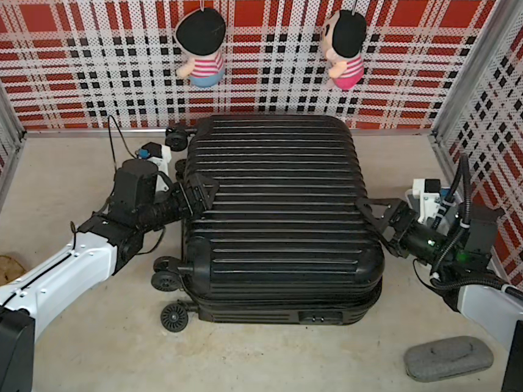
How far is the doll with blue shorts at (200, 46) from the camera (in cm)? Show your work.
Endpoints: (177, 46), (223, 46)
True size: about 9.8 cm
Apparent size = 223 - 177 = 46 px
Focal length: about 450 px
Depth = focal length * true size / apparent size = 450 * 9.8 / 46 = 95.9 cm
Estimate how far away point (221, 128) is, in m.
0.943
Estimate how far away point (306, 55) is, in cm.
111.2
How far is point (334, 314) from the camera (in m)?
0.819
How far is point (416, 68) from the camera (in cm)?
113.6
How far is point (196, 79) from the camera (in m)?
1.009
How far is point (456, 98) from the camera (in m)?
1.160
